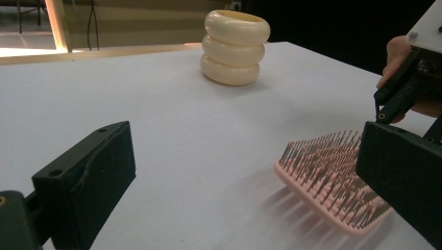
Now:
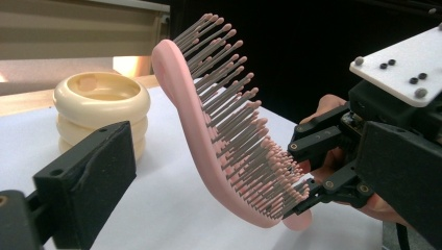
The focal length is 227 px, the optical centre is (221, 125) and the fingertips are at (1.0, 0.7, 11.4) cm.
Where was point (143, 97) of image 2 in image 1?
[265, 24]
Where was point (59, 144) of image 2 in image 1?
[202, 63]
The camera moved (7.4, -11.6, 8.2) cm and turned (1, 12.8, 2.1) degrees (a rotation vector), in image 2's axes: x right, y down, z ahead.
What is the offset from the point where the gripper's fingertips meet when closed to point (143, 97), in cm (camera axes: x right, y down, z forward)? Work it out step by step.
Same point in image 1: (265, 24)
Lens distortion: small
Corrected for the turn = (265, 24) rotated by (-1, -12.8, -2.1) degrees = (210, 30)
Shift in x = 210 − 143 = 67 px
Pixels from centre = 210 − 221 = -11 px
Depth = (focal length × move right − pixels from centre × move ahead) ÷ shift = (227 × 7.4 − (-11) × 8.2) ÷ 67 = (1679.8 − (-90.2)) ÷ 67 = 1770 ÷ 67 = 26.4 cm
Right of the camera = (x − centre x) × depth ÷ focal length = (143 − 221) × 26.4 ÷ 227 = -9.1 cm
Down from the camera = (y − centre y) × depth ÷ focal length = (97 − 125) × 26.4 ÷ 227 = -3.3 cm
From the fingertips = (right, down, depth) − fingertips = (-9.1, -3.3, 26.4) − (1.0, 0.7, 11.4) = (-10.1, -4.0, 15.0) cm
Between the fingers? no
